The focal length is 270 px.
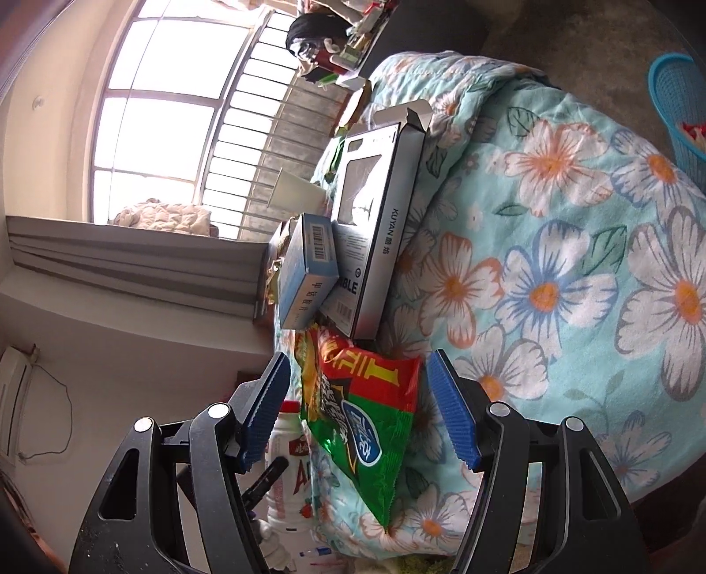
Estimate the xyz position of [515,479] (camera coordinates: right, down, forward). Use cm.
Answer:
(3.6, 4.5, 4.5)

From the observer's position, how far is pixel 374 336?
0.700 feet

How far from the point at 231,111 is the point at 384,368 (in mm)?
2266

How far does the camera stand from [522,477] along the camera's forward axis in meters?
0.04

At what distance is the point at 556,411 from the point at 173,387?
1.76 m

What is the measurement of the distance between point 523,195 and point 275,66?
2223mm

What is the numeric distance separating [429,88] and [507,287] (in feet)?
0.61

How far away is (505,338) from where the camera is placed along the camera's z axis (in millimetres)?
114

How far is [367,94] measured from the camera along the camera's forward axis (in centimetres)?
29.6

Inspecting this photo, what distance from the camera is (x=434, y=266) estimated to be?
0.557ft

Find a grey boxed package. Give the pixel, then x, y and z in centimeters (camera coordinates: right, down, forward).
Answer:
(375,230), at (1.0, -4.4, 19.4)

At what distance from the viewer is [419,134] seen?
178 millimetres

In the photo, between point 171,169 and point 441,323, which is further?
point 171,169

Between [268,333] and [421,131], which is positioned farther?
[268,333]

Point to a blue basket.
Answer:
[680, 102]

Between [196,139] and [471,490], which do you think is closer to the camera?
[471,490]

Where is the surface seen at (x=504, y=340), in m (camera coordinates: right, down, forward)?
(0.067, 0.023, 0.114)

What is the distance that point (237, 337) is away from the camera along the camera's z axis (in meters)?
1.34

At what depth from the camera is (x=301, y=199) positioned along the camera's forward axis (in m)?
0.40
